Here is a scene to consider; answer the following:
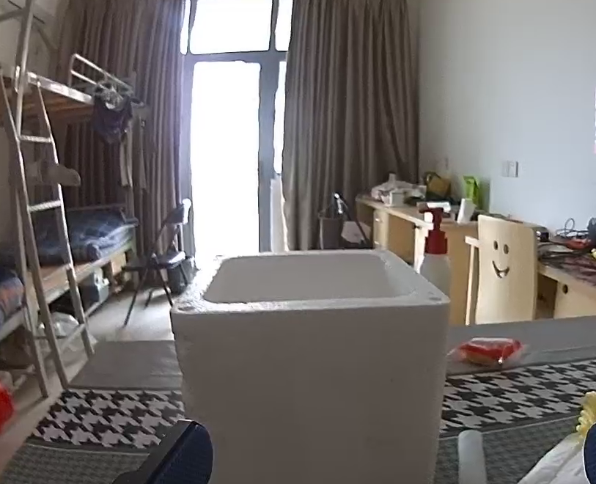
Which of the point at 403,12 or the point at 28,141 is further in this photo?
the point at 403,12

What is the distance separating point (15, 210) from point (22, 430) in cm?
92.2

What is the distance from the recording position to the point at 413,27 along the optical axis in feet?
12.353

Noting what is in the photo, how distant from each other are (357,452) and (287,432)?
0.163ft

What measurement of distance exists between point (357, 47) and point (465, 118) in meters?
1.402

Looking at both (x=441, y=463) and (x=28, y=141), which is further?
(x=28, y=141)

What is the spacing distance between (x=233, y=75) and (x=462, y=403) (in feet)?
12.959

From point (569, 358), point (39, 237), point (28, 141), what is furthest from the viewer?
point (39, 237)

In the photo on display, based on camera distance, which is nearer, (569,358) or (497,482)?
(497,482)

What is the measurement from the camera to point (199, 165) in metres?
3.989

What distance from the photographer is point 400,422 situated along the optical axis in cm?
27.1

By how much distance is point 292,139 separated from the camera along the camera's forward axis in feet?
12.666

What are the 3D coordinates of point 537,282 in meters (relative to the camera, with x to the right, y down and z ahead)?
(0.669, 0.107, 1.139)

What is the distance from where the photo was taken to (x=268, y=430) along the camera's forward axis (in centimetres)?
26.8

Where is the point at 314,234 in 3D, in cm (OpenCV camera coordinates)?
(13.9, -6.6, 393.3)

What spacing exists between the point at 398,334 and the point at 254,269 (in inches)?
7.15

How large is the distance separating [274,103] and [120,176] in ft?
4.911

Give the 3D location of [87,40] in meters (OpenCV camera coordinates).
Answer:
(-2.028, -1.859, 3.571)

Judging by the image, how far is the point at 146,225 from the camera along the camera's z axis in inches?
148.54

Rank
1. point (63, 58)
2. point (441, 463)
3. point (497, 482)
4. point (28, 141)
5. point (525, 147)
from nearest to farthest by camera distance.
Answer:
point (497, 482), point (441, 463), point (28, 141), point (525, 147), point (63, 58)

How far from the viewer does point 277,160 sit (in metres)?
4.019

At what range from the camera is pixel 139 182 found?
3664 millimetres

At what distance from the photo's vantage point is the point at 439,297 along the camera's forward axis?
273 mm
